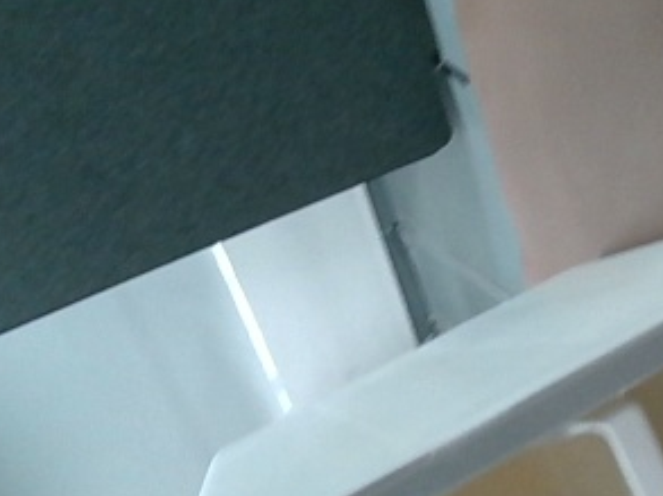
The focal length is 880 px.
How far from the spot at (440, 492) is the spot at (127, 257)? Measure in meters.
Roughly 2.598 m in a straight line.
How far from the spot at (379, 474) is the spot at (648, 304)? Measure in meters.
Roughly 0.111 m in a straight line.
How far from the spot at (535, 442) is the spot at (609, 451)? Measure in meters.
Roughly 0.032 m in a straight line.
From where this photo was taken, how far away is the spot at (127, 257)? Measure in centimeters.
Depth: 274.4 cm.
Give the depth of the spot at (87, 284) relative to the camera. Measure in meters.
Estimated at 2.729 m.
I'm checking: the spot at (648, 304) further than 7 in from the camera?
Yes.
